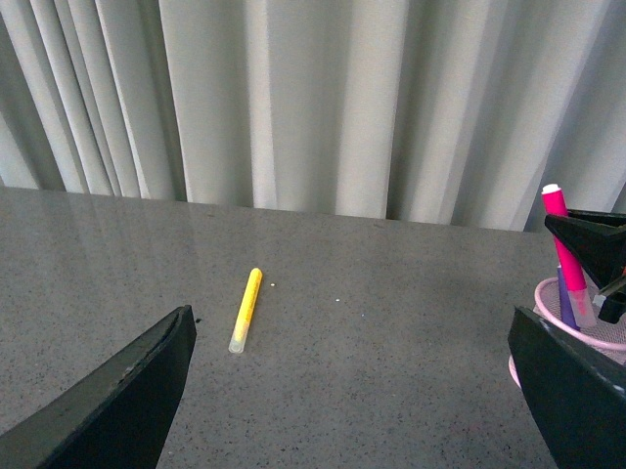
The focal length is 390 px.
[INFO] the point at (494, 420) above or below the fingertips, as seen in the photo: below
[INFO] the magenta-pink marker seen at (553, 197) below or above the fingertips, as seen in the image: above
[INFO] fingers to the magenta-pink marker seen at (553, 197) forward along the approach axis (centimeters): 20.8
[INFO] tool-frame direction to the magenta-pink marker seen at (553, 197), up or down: down
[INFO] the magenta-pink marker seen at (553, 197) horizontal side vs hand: right
